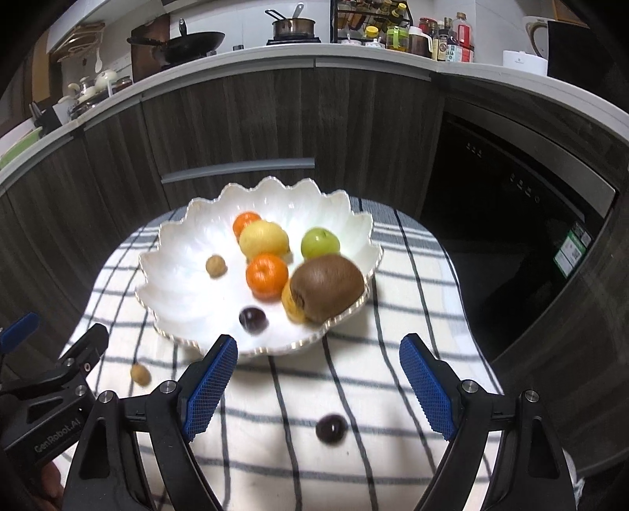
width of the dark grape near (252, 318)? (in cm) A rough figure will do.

3 cm.

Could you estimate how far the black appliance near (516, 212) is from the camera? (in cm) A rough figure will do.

36 cm.

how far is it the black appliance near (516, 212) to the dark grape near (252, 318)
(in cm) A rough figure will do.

51 cm.

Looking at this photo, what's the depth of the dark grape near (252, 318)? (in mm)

233 mm.

